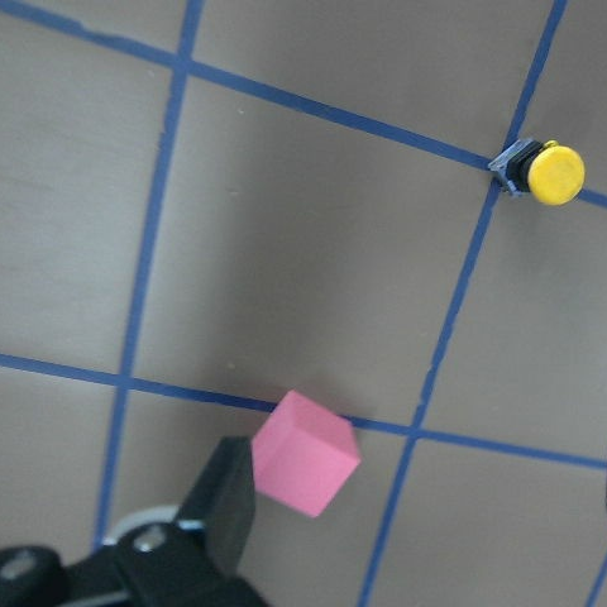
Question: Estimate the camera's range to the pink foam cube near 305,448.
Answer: Approximately 43.5 cm.

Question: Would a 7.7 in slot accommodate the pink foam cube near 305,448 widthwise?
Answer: yes

